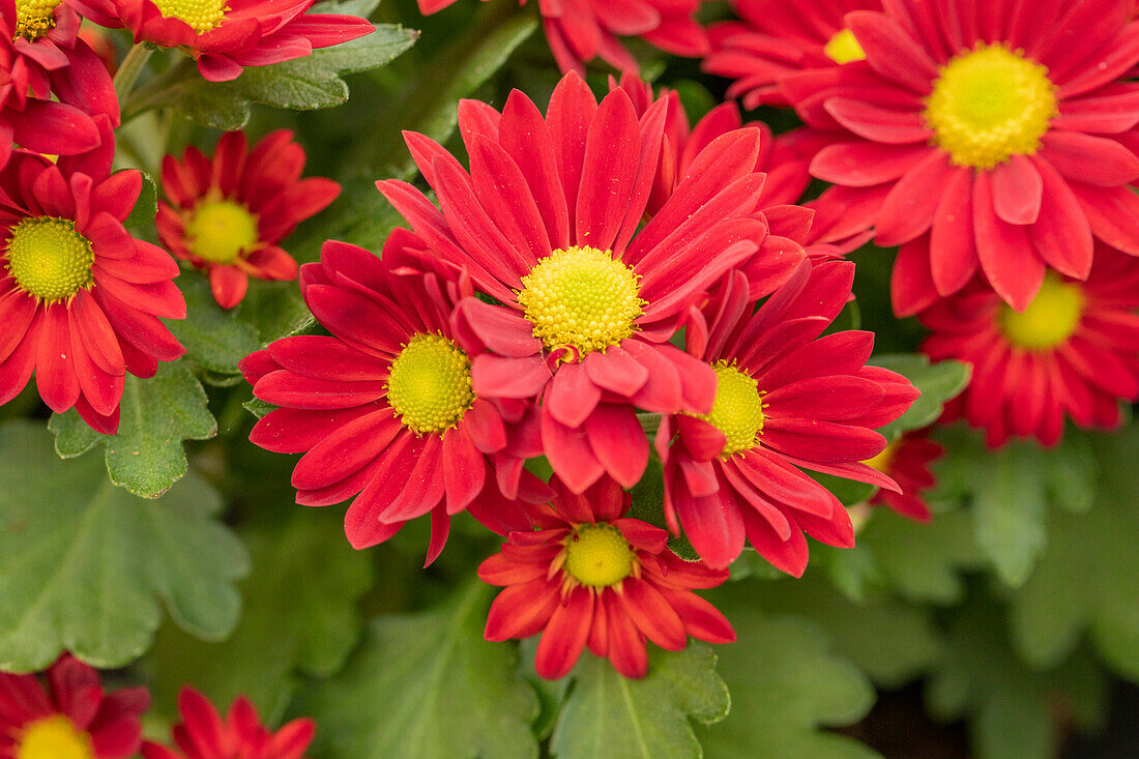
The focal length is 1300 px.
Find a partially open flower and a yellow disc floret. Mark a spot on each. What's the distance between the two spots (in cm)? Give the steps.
Partially open flower: pixel (596, 585), depth ≈ 16.7 cm
Yellow disc floret: pixel (990, 106), depth ≈ 18.0 cm
Offset in the image plane ≈ 8.4 cm
Depth offset = 18.0 - 16.7 = 1.3 cm
Total distance = sqrt(offset in the image plane^2 + depth offset^2) = sqrt(8.4^2 + 1.3^2) = 8.5 cm
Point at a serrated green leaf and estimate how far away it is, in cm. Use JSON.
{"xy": [428, 692], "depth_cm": 20.2}
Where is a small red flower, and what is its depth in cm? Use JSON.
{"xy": [582, 264], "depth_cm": 15.5}
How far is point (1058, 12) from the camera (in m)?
0.179
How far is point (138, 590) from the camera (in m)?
0.196
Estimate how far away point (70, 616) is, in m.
0.189
